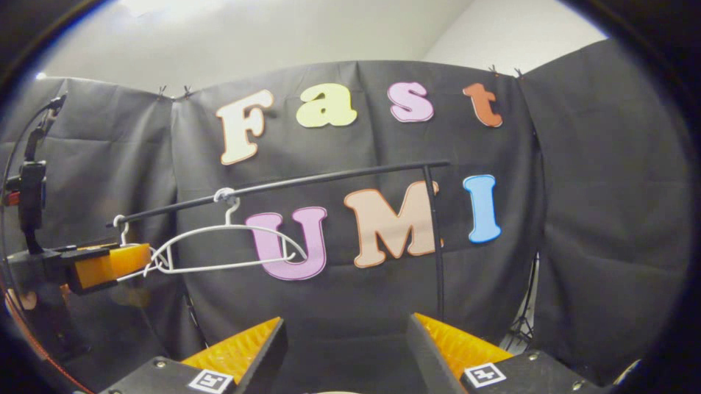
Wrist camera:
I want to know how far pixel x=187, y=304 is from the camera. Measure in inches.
It's roughly 28.5 in from the lens.
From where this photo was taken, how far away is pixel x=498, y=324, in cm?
About 87.0 cm.
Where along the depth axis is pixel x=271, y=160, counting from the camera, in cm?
Its depth is about 83.4 cm.
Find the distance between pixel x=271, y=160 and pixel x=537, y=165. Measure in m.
It's about 1.257 m.
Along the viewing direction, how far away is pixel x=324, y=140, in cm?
85.7 cm or so.
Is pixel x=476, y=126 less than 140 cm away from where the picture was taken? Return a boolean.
True
